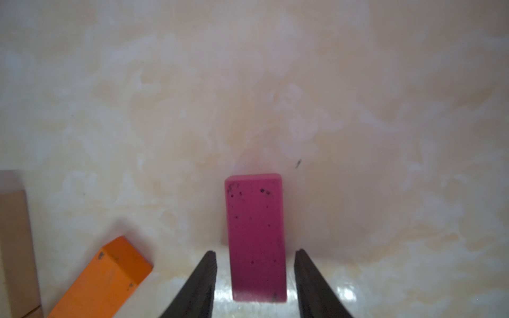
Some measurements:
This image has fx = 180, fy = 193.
If someone pokes the right side of the orange block seen at [106, 283] from the camera's perspective, does it slide farther or closer with respect to the red block seen at [253, 192]?
A: closer B: farther
Answer: B
Suppose the red block seen at [253, 192] and the orange block seen at [106, 283] swapped spots. In the image, which side of the orange block seen at [106, 283] would the red block seen at [253, 192] then be on: left or right?
A: left B: right
Answer: A
